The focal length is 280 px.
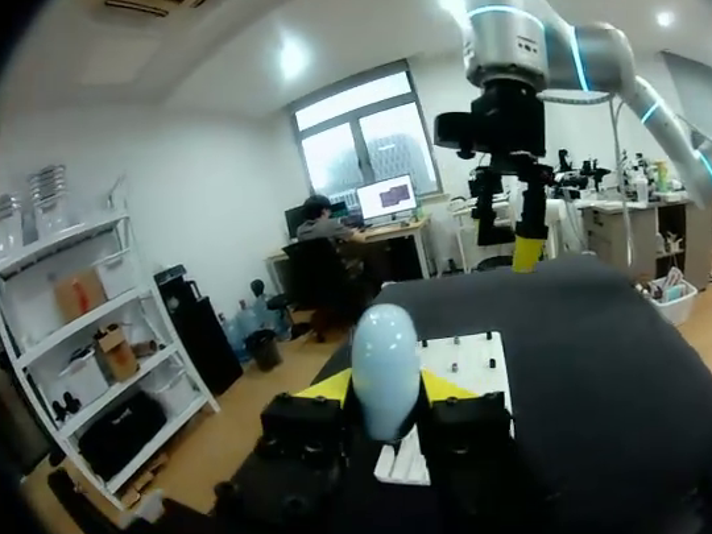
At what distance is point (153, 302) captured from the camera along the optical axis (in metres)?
1.66

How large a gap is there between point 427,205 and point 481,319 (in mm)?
2410

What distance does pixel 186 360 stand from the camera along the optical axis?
1.50 meters

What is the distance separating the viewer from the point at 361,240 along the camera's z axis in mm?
2235

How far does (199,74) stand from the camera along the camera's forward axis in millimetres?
1605

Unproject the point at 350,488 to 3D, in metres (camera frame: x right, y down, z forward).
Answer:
(-0.015, 0.252, 0.243)

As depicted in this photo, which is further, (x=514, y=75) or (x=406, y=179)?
(x=406, y=179)

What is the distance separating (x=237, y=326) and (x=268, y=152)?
198.8 centimetres

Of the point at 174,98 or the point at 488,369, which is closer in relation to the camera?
the point at 488,369

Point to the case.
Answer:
[385,369]

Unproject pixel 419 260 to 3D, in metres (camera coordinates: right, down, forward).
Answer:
(0.546, -0.057, 2.335)

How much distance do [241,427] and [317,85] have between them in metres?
3.17

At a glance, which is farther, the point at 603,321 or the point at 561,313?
the point at 561,313

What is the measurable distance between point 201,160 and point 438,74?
252.7 centimetres

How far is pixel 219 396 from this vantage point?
1769mm

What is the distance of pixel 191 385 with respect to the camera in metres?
1.53

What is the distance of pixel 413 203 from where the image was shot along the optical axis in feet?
8.01

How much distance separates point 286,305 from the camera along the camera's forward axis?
7.737 ft
